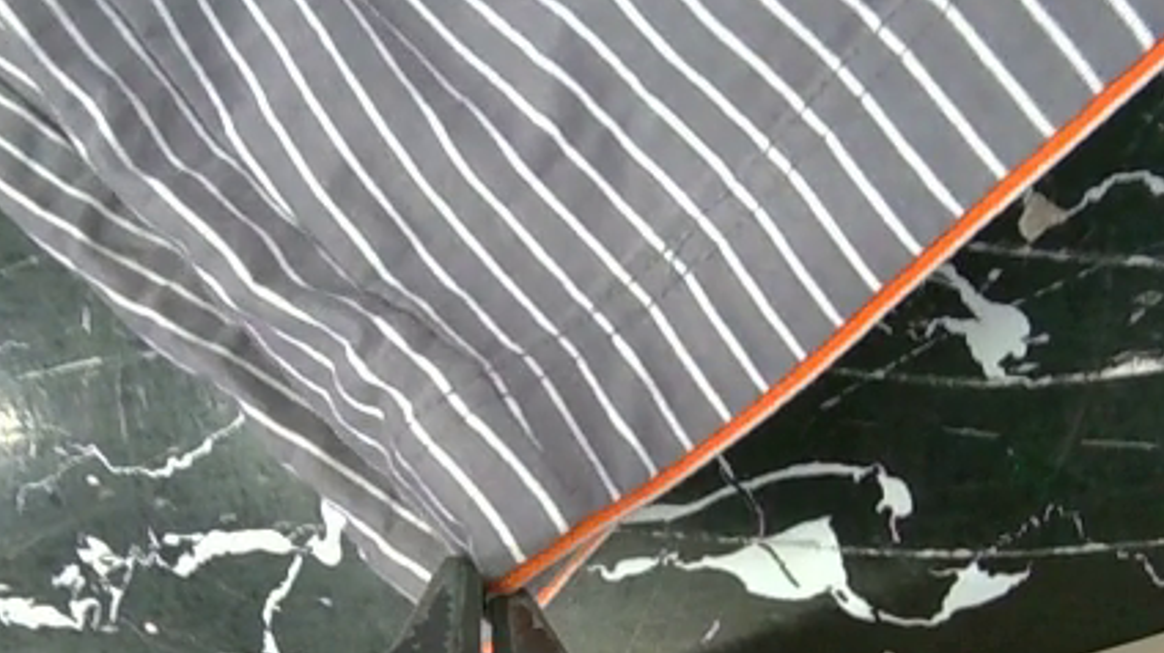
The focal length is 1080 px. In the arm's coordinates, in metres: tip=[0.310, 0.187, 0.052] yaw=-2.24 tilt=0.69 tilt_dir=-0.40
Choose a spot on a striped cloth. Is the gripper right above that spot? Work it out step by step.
Striped cloth: at (503, 133)
Spot straight below the gripper: (544, 527)
Offset right in the image ≈ -0.004 m
Offset up in the image ≈ 0.067 m
Image right, in the arm's axes = (cos(yaw), sin(yaw)) = (cos(-2.24), sin(-2.24)) = (-0.620, -0.784)
Image up, in the arm's axes = (-sin(yaw), cos(yaw)) = (0.784, -0.620)
Move = offset right × image right + offset up × image up = -0.004 × (-0.620, -0.784) + 0.067 × (0.784, -0.620) = (0.055, -0.038) m
Target = tip + move = (0.310, 0.187) + (0.055, -0.038) = (0.365, 0.149) m
Length of the move = √(0.055² + (-0.038)²) = 0.067 m
Lined up (within 0.02 m)? 0.067 ≥ 0.02, so no
